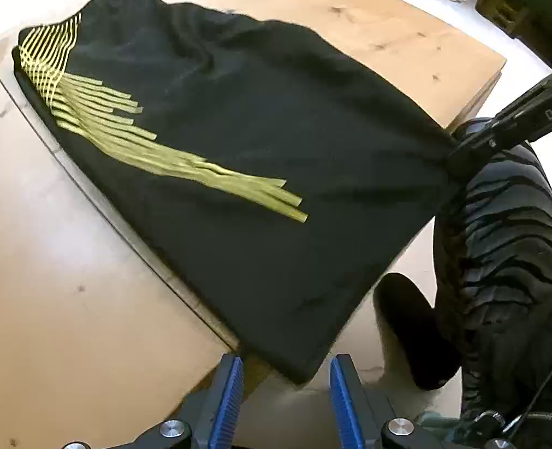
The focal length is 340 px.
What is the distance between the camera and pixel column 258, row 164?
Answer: 8.1 inches
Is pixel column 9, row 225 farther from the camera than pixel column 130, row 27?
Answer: nope
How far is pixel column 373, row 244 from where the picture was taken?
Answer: 7.2 inches
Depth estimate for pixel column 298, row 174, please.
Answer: 8.0 inches
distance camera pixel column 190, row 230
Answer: 6.9 inches
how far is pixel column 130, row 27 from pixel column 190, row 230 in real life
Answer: 10.9 inches
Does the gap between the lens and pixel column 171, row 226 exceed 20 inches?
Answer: nope
